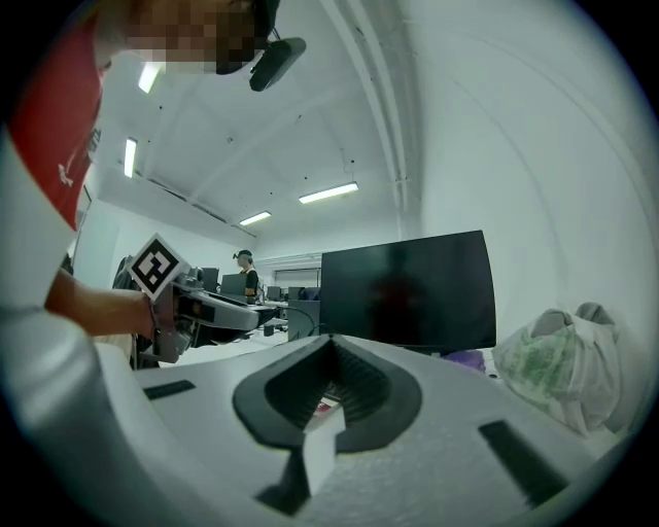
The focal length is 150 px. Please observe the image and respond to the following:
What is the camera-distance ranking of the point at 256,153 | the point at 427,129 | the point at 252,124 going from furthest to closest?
the point at 256,153
the point at 252,124
the point at 427,129

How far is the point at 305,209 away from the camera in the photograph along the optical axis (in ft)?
14.420

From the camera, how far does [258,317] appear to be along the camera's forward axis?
0.197 meters

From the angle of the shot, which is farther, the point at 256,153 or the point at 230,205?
the point at 230,205

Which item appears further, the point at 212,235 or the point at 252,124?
the point at 212,235

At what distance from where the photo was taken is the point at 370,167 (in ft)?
9.303

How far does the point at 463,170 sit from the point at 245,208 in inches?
199.62

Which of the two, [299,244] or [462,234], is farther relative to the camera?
[299,244]

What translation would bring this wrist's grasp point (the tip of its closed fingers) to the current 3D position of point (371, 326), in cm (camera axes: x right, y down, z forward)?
(14.4, 18.7, 40.9)

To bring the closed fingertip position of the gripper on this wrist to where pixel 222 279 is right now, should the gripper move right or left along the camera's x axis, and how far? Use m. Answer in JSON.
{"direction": "left", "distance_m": 1.226}

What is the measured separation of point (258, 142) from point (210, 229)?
3580 millimetres

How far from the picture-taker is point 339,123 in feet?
6.455

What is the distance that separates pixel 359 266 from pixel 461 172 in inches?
40.60

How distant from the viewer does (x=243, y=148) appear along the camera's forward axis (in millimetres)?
2235

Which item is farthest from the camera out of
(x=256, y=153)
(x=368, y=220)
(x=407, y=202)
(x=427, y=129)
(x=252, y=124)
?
(x=368, y=220)

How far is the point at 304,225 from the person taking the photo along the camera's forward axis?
4.751 metres

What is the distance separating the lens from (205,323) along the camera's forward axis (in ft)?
0.506

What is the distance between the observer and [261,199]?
3.895 meters

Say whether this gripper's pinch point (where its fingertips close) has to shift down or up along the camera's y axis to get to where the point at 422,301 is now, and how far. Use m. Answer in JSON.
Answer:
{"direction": "down", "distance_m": 0.084}

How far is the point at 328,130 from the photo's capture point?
2095 mm

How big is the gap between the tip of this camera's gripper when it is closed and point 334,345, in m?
0.014

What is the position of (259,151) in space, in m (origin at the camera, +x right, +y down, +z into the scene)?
(-1.372, -2.035, 2.447)

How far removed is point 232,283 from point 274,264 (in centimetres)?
386.6

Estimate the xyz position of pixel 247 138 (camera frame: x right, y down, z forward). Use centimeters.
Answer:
(-149.7, -213.2, 213.4)

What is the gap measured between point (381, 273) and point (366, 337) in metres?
0.237

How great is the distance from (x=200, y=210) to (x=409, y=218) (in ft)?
19.967

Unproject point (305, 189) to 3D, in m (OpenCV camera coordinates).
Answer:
(-0.668, -1.704, 3.608)
